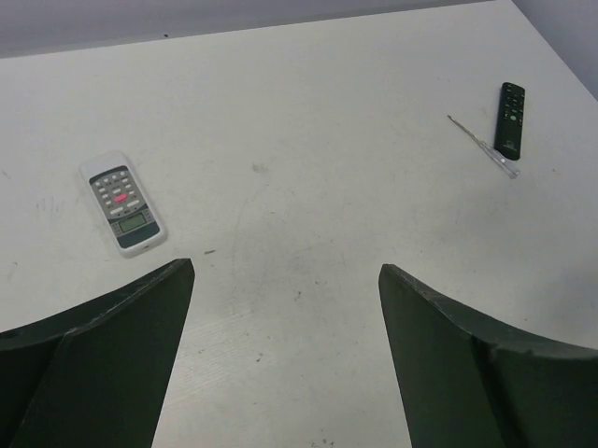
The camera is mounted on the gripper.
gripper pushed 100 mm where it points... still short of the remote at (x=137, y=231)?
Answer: yes
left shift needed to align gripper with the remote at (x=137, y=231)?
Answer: yes
